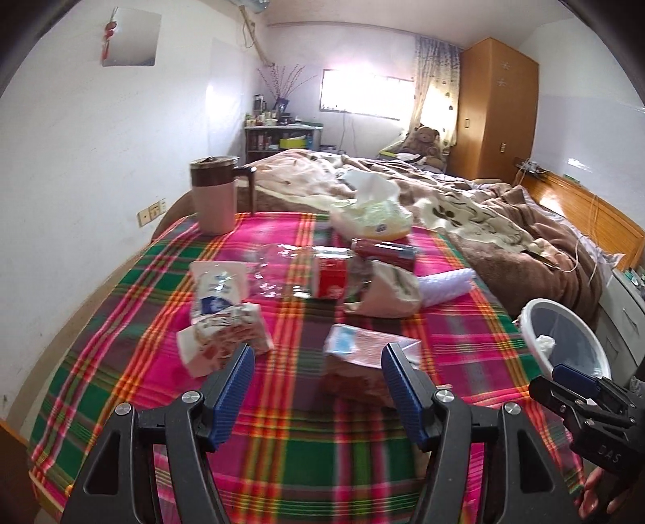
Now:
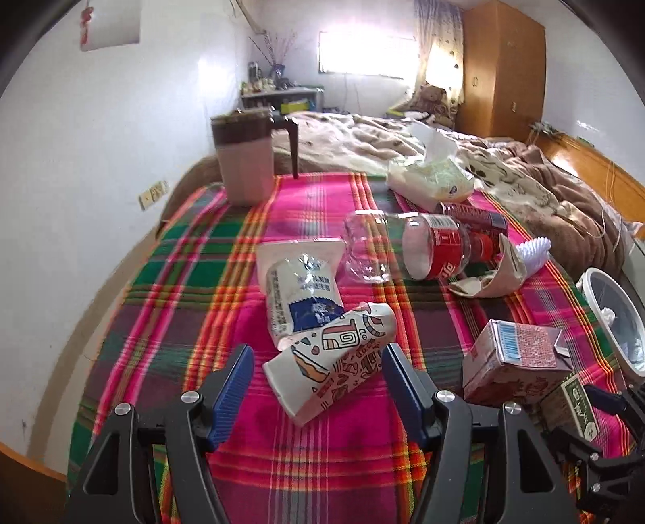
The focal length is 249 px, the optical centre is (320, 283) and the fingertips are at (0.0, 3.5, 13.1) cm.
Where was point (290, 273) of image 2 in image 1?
[206, 281]
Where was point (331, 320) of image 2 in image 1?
[221, 310]
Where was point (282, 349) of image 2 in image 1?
[191, 325]
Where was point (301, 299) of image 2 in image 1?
[207, 297]
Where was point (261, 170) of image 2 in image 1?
[224, 208]
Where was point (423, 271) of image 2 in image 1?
[315, 291]
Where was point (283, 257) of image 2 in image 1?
[206, 271]
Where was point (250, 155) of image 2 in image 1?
[217, 197]
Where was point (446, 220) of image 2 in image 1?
[338, 252]
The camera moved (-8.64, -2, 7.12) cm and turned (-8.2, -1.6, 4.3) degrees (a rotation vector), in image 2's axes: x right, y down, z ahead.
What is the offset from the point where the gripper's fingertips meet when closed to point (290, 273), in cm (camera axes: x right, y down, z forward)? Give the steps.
Match in image 1: (206, 281)
Lens distortion: too large to triangulate
Estimated depth ≈ 15.4 cm
Right of the camera = (x − centre x) × depth ÷ focal length = (290 − 320) × 15.4 ÷ 249 = -1.9 cm
Down from the camera = (y − centre y) × depth ÷ focal length = (273 − 283) × 15.4 ÷ 249 = -0.6 cm
From the fingertips = (right, down, depth) − fingertips = (-1.9, -0.6, 15.4) − (0.0, 3.5, 13.1) = (-1.9, -4.1, 2.3) cm
Would closing now pinch that exact spot? no
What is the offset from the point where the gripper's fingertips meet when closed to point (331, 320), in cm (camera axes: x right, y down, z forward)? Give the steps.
Match in image 1: (221, 310)
Lens distortion: too large to triangulate
Estimated depth ≈ 13.8 cm
Right of the camera = (x − centre x) × depth ÷ focal length = (331 − 320) × 13.8 ÷ 249 = 0.6 cm
Down from the camera = (y − centre y) × depth ÷ focal length = (320 − 283) × 13.8 ÷ 249 = 2.1 cm
From the fingertips = (right, down, depth) − fingertips = (0.6, 2.1, 13.8) − (0.0, 3.5, 13.1) = (0.6, -1.4, 0.7) cm
Would closing now pinch that exact spot? maybe
